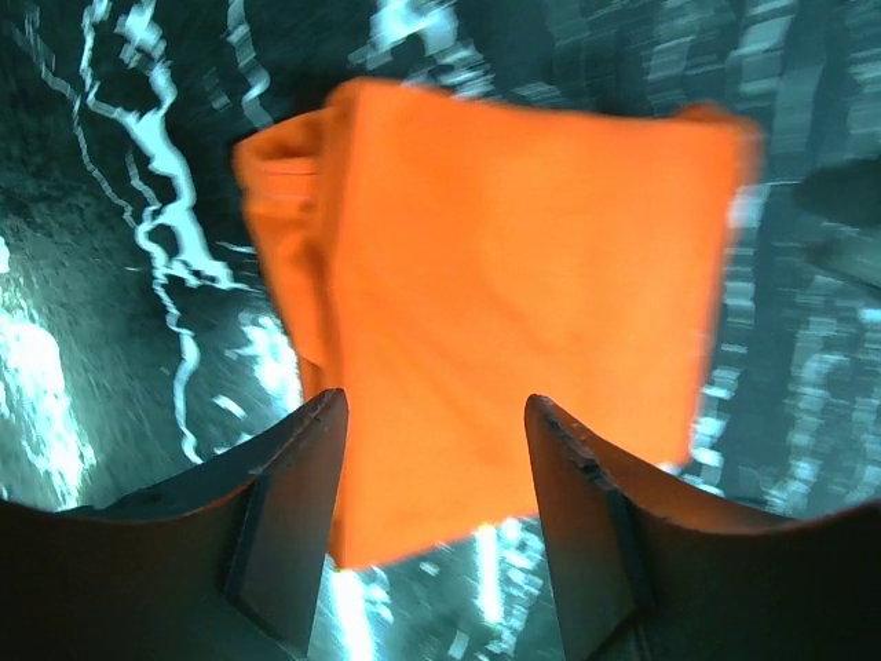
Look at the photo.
Q1. How far must the jaws travel forward to reach the level of the orange cloth at <470, 258>, in cm? Tell me briefly.
A1. Approximately 8.0 cm.

Q2. My fingers vs the orange cloth at <470, 258>: how far apart, left to right, in cm? Tell me briefly.
A2. Maybe 1.2 cm to the right.

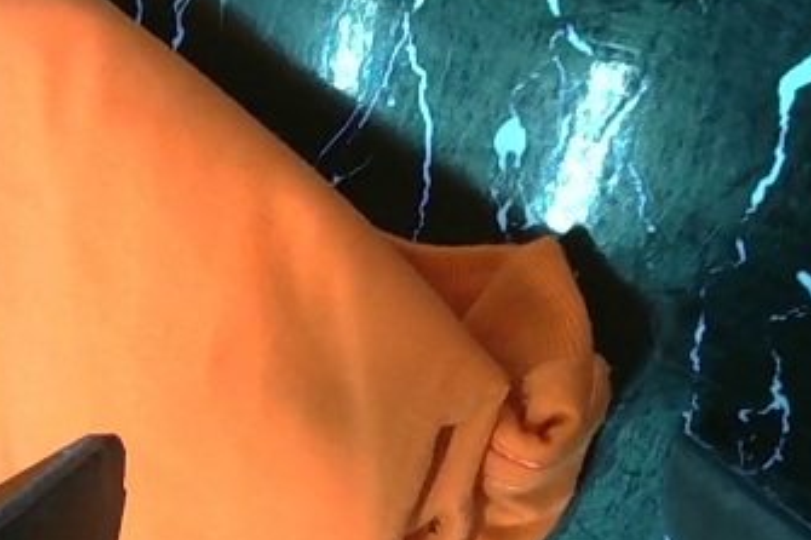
Q3. How far must the jaws travel forward to reach the level of the orange cloth at <35, 243>, in cm? Tell me briefly.
A3. Approximately 5.3 cm.

Q4. My fingers vs the orange cloth at <35, 243>: how far apart, left to right, in cm? Tell me briefly.
A4. Maybe 7.0 cm to the left.

